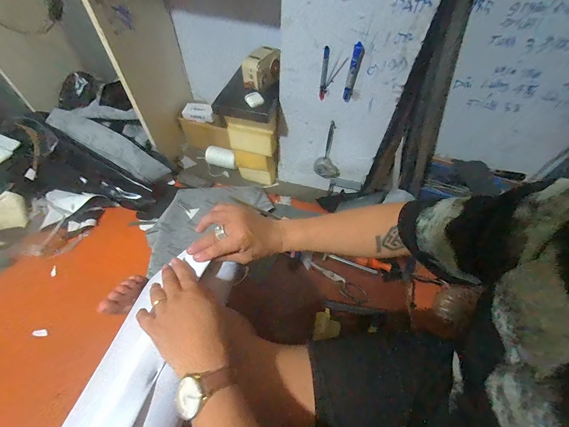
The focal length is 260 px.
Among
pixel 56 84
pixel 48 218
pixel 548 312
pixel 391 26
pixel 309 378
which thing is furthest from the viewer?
pixel 56 84

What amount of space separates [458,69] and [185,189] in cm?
94.6

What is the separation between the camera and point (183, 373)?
0.29 meters

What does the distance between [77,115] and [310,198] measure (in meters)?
0.87

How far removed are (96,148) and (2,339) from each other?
1.942 ft

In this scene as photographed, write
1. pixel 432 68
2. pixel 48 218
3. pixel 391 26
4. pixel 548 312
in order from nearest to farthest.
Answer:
pixel 548 312 → pixel 391 26 → pixel 432 68 → pixel 48 218

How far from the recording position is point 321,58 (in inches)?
25.38

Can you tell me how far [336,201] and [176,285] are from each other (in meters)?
0.73

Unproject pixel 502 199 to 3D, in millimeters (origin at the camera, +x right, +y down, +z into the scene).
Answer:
(242, -16, 289)

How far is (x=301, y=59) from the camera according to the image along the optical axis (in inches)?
26.23

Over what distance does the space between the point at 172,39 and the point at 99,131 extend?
1.328ft

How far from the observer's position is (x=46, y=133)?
0.89m

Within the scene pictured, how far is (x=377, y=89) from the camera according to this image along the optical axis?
2.168ft

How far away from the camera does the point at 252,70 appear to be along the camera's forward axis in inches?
27.33

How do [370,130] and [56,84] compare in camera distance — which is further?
[56,84]

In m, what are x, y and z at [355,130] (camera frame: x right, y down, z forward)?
(0.209, -0.244, 0.768)

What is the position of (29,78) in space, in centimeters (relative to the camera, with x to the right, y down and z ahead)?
(-94.1, -49.9, 95.8)

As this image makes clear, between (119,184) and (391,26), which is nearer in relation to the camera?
(391,26)

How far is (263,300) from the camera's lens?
776 millimetres

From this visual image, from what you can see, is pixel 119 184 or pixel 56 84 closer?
pixel 119 184

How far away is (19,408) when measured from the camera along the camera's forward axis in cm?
59.4

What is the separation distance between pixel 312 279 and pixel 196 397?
53.7 centimetres

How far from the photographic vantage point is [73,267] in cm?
80.5
